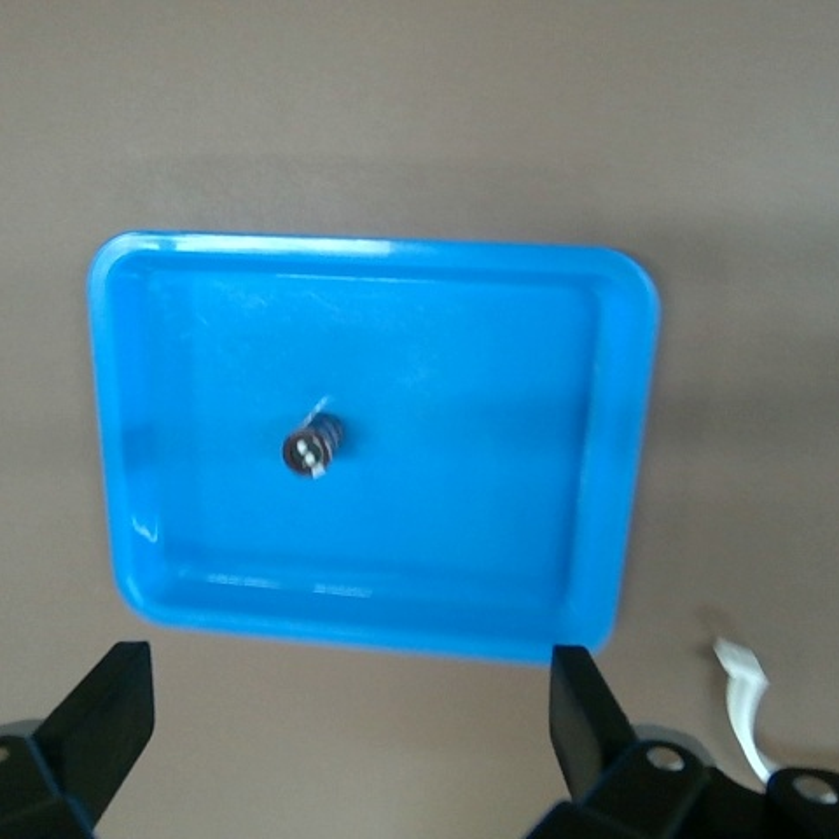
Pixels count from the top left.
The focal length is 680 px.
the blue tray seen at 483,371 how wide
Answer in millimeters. Roughly 331 mm
